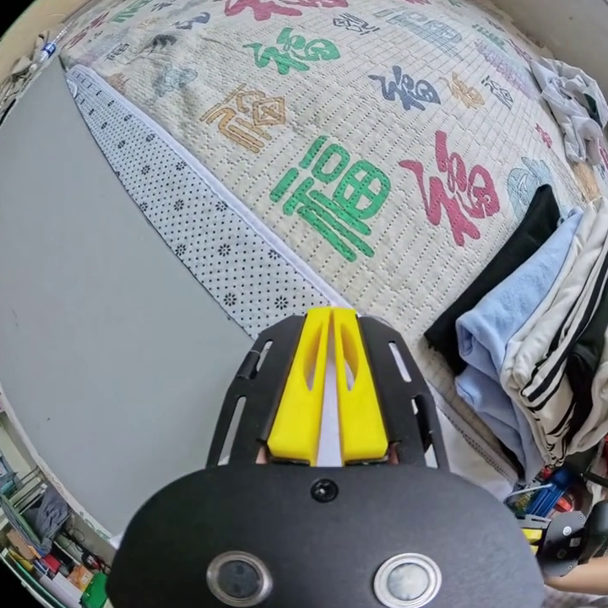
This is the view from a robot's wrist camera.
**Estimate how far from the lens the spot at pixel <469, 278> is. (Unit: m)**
0.303 metres

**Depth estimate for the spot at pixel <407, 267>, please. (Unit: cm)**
30.5 centimetres

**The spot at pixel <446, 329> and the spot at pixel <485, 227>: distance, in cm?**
19.1 centimetres

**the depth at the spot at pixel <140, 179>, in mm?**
284 millimetres

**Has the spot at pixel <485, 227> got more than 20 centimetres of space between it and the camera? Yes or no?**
yes

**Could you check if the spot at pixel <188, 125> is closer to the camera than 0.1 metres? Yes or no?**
no

